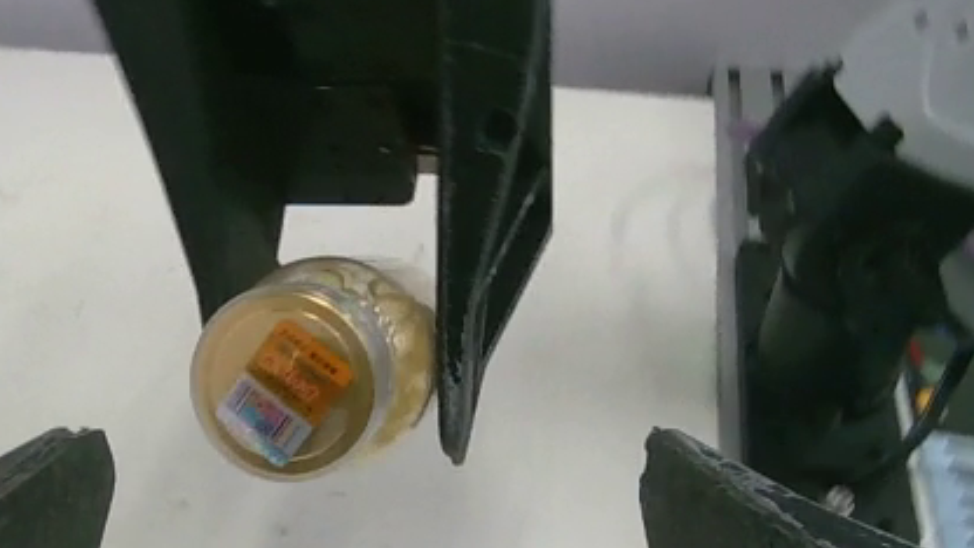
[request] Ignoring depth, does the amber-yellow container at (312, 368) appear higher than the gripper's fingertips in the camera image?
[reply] Yes.
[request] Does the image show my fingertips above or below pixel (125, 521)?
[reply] Above.
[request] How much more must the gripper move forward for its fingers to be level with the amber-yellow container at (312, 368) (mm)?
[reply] 29 millimeters.
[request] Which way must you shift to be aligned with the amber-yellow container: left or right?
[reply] Left.
